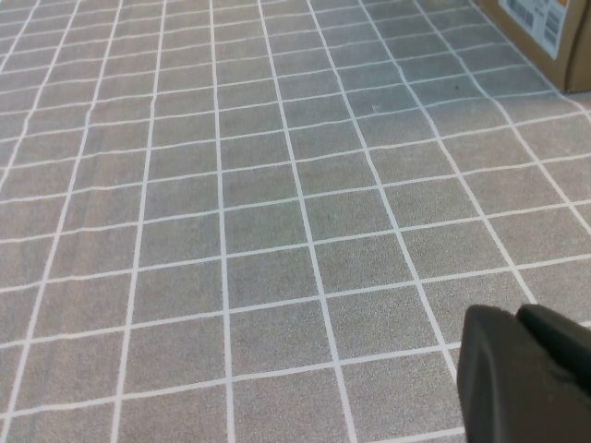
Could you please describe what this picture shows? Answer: A greyish surface with a grid of white lines fills most of the view, with part of a brown cardboard box at the top right and a dark gripper tip at the bottom right.
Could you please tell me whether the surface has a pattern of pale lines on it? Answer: Yes, it does.
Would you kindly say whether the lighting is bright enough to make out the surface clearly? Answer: Yes, it's bright enough.
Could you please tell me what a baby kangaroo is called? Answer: A baby kangaroo is called a joey.
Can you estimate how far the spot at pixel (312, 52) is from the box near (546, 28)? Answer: 17.9 cm.
